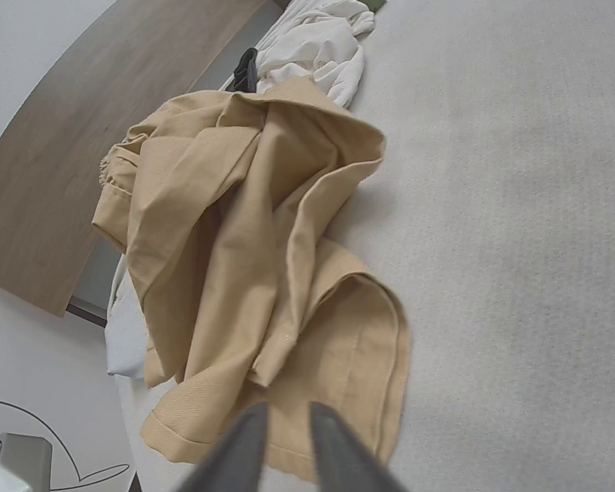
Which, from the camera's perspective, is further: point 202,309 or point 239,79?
point 239,79

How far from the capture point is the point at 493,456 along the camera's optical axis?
0.063 metres

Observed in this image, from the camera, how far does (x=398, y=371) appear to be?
0.097m

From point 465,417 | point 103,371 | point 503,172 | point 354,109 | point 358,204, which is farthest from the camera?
point 103,371

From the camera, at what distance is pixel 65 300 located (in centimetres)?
59.7

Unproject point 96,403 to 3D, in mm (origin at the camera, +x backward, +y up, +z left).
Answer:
(-695, -502, 667)

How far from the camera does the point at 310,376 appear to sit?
0.114 metres

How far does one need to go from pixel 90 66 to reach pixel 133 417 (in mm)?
899

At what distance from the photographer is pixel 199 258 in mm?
130

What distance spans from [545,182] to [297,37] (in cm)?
26.0

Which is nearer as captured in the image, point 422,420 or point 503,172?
point 422,420

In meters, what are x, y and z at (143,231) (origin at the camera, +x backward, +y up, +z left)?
(-0.107, 0.006, 0.067)

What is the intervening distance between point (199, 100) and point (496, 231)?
28.3 cm

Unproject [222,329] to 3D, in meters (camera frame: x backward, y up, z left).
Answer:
(-0.121, -0.037, 0.038)

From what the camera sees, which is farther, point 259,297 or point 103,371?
point 103,371

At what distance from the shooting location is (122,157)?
8.99 inches

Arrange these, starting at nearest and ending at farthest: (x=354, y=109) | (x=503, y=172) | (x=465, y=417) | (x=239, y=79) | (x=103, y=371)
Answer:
(x=465, y=417)
(x=503, y=172)
(x=354, y=109)
(x=239, y=79)
(x=103, y=371)

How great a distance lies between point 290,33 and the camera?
0.826 feet

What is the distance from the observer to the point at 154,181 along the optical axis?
11.0 cm

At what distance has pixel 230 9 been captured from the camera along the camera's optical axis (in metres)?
0.839

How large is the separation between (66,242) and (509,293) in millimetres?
868

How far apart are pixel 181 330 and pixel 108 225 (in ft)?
0.487

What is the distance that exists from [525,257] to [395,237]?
0.057m
